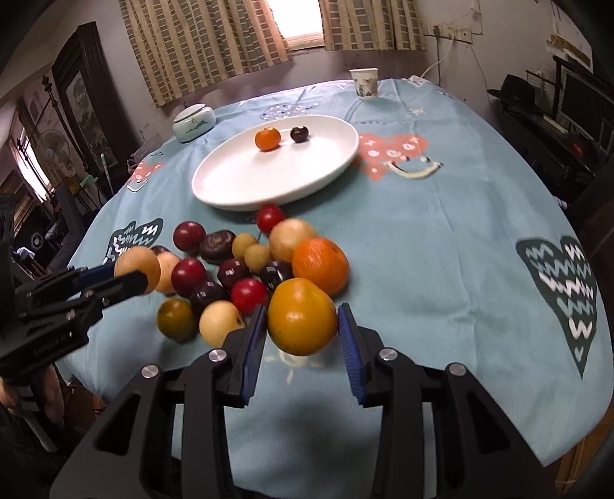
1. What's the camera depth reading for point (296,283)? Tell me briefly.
Roughly 11.9 cm.
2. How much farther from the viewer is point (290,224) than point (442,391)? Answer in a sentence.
Point (290,224) sits 15.6 cm further back.
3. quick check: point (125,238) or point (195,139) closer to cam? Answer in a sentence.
Point (125,238) is closer.
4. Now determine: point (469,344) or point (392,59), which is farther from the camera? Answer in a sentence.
The farther one is point (392,59).
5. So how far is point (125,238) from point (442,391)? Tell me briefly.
About 45.9 cm, straight-line.
